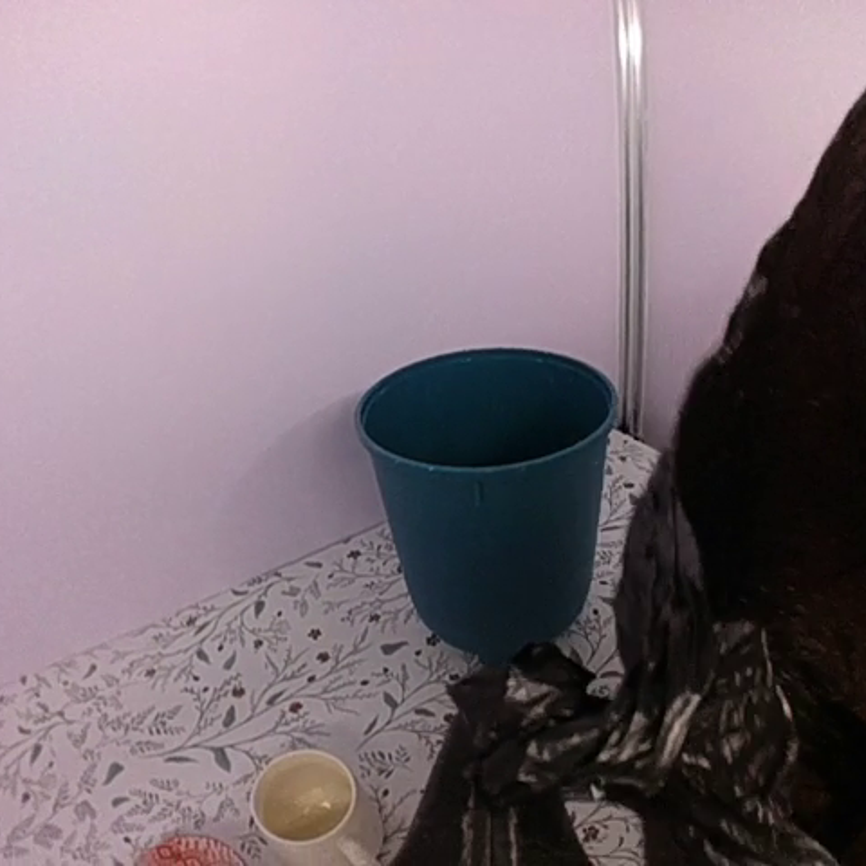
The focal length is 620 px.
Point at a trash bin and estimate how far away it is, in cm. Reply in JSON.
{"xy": [488, 484], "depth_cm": 47.7}
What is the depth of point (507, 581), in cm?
54.5
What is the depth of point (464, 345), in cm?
83.3
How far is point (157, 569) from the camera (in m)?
0.67
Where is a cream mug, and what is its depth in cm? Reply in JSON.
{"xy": [305, 803], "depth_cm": 45.8}
